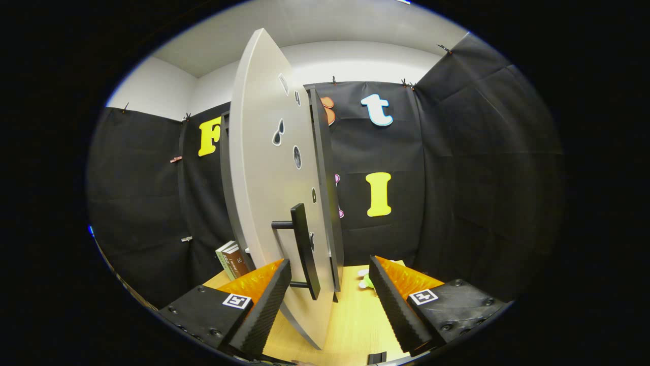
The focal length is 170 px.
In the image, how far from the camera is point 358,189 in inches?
41.76

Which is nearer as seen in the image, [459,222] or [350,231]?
[459,222]

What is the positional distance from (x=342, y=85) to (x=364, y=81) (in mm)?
173

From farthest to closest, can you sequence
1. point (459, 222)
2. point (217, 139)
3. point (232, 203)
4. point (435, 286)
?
point (217, 139) > point (459, 222) > point (232, 203) > point (435, 286)

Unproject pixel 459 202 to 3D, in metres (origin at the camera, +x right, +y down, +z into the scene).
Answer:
(0.791, 0.087, 0.789)

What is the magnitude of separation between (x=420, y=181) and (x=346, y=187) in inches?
20.54

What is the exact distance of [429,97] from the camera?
83.1 cm

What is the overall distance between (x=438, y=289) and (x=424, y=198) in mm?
1154

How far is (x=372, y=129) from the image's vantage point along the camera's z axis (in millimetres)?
1008

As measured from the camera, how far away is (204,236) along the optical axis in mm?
958

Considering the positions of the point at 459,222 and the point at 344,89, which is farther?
the point at 344,89

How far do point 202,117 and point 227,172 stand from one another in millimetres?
935

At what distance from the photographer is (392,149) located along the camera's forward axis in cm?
101.9

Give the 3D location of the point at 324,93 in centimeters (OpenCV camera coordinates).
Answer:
(-3.8, -77.0, 98.6)

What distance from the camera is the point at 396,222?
3.528ft

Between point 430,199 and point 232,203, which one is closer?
point 232,203

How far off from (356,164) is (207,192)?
1061 millimetres

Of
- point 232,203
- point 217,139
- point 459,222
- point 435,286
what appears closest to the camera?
point 435,286

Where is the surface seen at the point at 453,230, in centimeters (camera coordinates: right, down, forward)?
(79.9, 29.9, 82.9)

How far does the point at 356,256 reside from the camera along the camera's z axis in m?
1.11

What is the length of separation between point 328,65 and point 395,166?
1028mm

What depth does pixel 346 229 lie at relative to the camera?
1.09 metres

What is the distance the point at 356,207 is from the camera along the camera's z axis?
1.07 metres
